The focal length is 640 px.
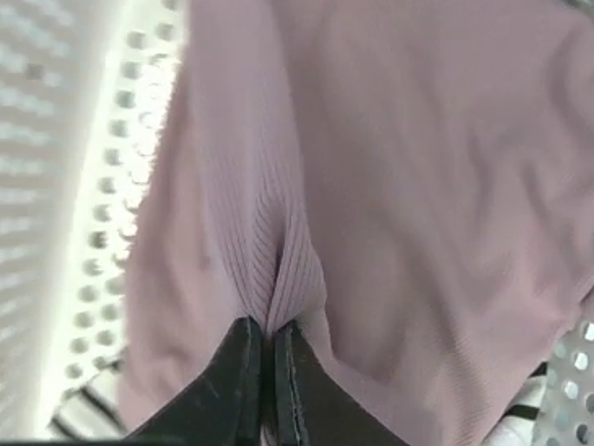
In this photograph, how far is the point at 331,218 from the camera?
22.8 centimetres

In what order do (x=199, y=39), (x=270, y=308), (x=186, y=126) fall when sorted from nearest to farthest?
(x=270, y=308) < (x=199, y=39) < (x=186, y=126)

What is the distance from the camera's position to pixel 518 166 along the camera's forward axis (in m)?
0.221

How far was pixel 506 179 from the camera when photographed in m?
0.223

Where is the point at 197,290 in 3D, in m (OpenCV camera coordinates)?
(-0.038, 0.026, 0.243)

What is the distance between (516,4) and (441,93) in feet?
0.123

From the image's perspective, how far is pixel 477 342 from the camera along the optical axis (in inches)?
9.06

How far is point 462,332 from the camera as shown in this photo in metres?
0.230

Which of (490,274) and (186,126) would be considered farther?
(186,126)

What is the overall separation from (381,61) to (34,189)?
0.447ft

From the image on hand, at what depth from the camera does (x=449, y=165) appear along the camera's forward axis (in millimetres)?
227

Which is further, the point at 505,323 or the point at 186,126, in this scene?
the point at 186,126

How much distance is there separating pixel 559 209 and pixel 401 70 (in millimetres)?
71

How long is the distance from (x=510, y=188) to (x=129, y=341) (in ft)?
0.508

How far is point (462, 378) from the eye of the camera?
232 mm

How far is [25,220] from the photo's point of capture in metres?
0.238

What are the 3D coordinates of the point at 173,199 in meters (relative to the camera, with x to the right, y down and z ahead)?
(-0.048, -0.009, 0.249)

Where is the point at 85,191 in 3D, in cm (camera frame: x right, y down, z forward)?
(-8.8, -1.3, 26.3)

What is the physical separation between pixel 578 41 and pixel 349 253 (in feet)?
0.339

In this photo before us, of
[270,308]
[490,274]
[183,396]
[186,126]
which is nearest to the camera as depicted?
[183,396]

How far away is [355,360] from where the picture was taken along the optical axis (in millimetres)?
230

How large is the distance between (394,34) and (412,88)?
1.9 centimetres
